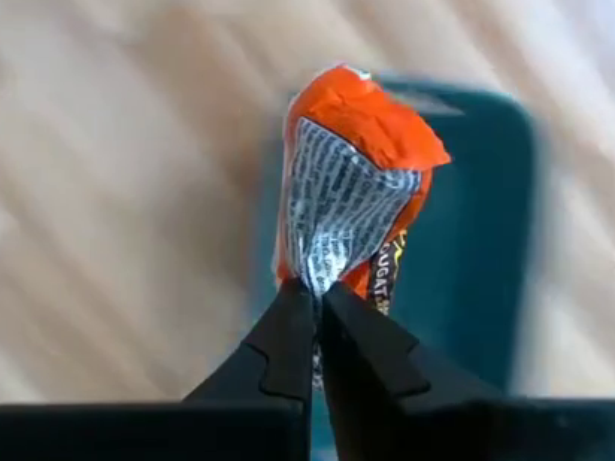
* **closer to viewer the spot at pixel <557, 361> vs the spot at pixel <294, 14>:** spot at pixel <294, 14>
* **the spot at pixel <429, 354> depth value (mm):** 73
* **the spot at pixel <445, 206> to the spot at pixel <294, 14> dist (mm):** 116
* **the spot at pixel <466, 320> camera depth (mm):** 250
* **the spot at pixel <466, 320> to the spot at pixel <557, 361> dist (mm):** 56
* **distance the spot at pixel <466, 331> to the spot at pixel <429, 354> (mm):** 191
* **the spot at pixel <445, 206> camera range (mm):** 242
